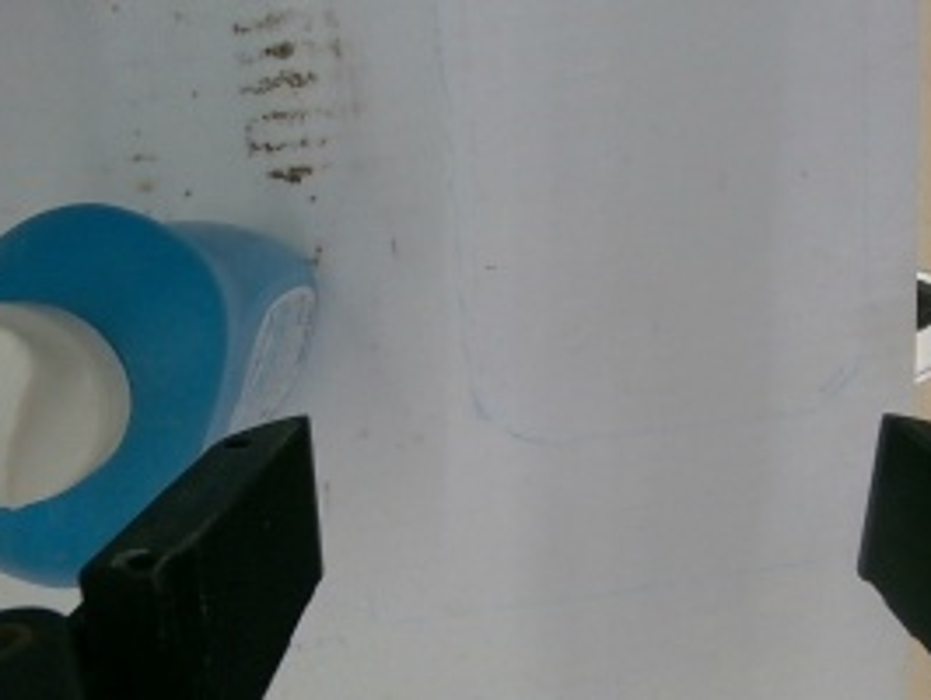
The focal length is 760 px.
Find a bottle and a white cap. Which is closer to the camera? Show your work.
Bottle: pixel (106, 351), depth ≈ 13.1 cm
White cap: pixel (5, 376), depth ≈ 11.1 cm
Comparison: 11.1 < 13.1
Closer: white cap
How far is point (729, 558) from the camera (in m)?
0.351
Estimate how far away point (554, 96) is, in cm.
30.6
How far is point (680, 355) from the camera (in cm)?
33.2
